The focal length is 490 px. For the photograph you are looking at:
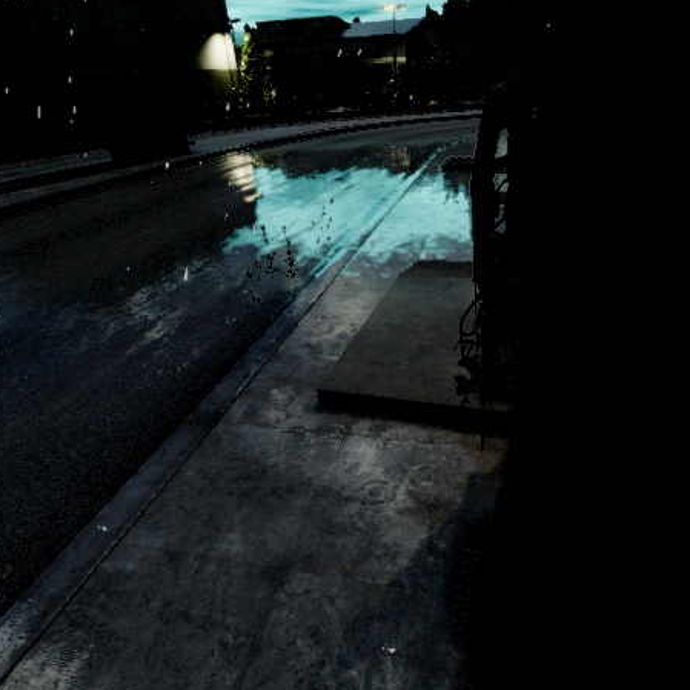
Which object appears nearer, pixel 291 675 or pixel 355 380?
pixel 291 675

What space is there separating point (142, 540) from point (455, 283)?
499cm

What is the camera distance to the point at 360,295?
7347 millimetres

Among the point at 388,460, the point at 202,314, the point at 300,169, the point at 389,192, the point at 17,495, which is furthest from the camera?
the point at 300,169

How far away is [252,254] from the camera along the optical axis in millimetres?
10523

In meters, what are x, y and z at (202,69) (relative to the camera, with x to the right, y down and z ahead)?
(-15.96, -31.25, 57.75)

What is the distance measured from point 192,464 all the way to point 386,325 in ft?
8.85

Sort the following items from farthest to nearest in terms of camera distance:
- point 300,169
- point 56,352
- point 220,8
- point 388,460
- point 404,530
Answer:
point 220,8 > point 300,169 > point 56,352 > point 388,460 > point 404,530

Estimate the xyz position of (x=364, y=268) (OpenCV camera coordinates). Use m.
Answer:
(0.37, -1.32, 8.44)

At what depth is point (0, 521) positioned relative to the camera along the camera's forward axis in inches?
168

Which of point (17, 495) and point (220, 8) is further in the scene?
point (220, 8)

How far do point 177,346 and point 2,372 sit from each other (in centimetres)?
212

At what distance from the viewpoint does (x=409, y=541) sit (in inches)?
131

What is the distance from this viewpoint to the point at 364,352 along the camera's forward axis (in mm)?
5291

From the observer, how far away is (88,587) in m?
3.29

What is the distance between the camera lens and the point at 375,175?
18408 mm

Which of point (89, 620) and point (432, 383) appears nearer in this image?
point (89, 620)

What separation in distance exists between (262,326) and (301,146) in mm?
24287

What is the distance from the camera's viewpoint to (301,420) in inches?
185

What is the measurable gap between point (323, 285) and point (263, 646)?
18.5 ft

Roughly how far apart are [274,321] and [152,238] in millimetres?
6469

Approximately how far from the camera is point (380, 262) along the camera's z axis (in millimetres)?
8676

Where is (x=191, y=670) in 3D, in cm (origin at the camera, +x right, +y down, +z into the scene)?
(-83, 178, 274)
